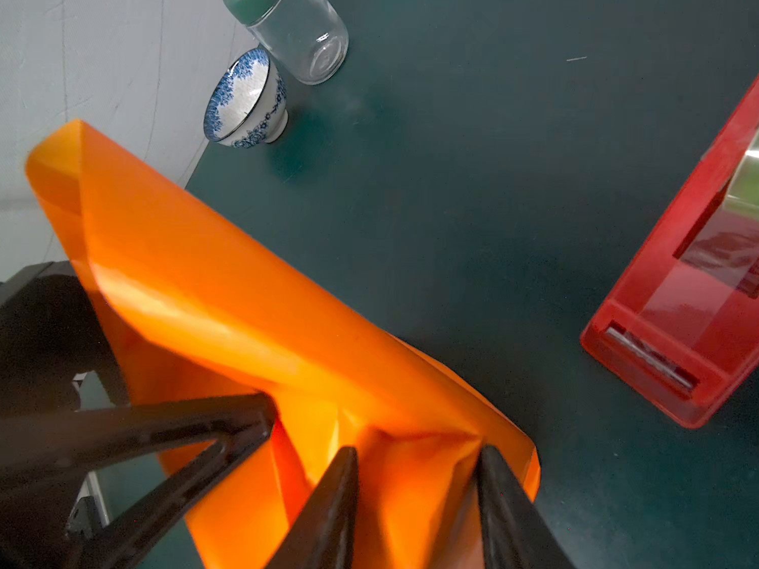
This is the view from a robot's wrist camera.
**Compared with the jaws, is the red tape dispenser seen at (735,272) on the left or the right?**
right

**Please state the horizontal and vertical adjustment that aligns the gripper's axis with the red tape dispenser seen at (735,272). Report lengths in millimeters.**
right 117mm, then up 32mm

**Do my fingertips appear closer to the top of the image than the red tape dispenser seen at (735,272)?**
no

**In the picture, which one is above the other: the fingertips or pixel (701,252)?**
pixel (701,252)

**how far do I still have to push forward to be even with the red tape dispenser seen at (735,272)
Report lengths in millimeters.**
47mm

